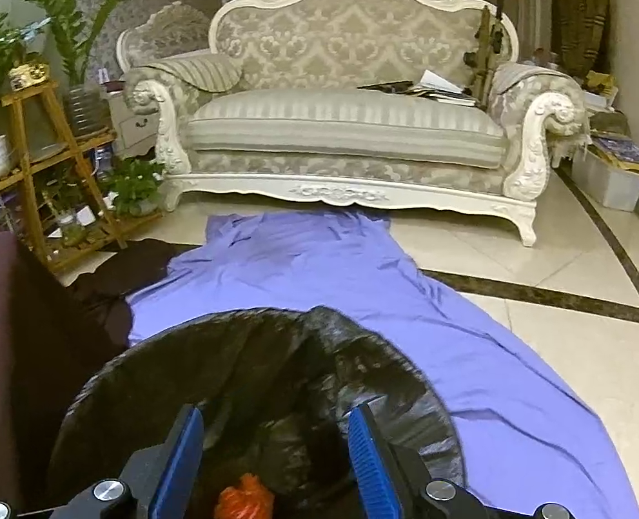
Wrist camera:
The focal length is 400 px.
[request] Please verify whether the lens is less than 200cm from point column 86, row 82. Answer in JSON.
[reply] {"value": true}
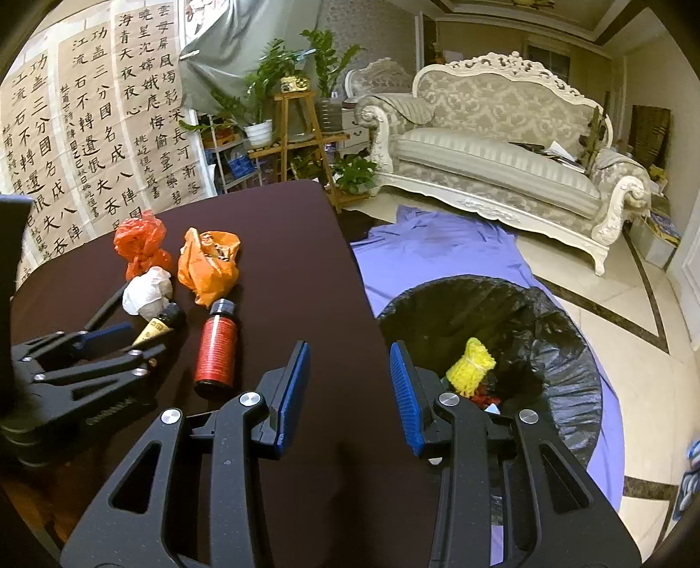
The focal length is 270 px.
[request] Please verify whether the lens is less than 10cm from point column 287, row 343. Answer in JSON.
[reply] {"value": false}
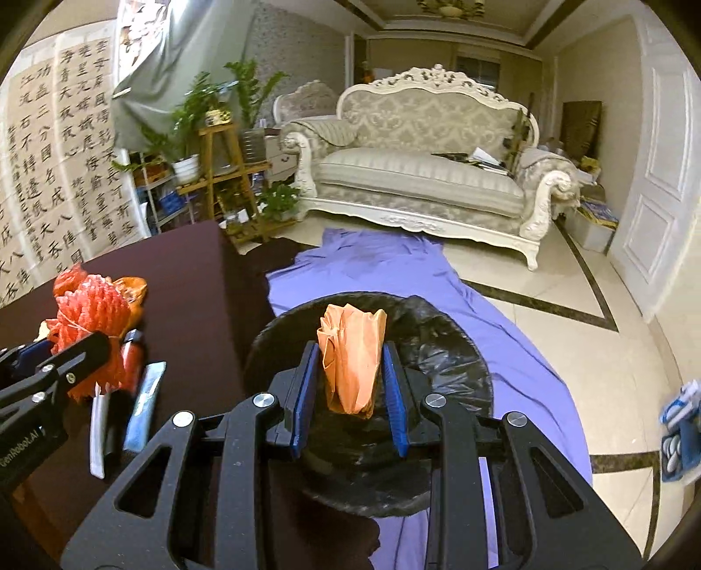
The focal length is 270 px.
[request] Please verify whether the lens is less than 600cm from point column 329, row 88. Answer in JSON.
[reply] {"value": true}
